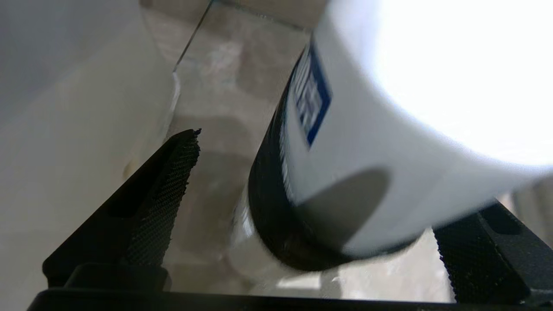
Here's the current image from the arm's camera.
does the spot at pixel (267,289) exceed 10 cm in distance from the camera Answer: Yep
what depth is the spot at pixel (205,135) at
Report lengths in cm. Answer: 30 cm
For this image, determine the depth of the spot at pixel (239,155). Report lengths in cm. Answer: 30 cm
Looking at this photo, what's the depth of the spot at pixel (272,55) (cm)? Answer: 37 cm
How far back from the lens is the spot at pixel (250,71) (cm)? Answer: 35 cm
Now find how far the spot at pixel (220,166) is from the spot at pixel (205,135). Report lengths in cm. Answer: 4 cm
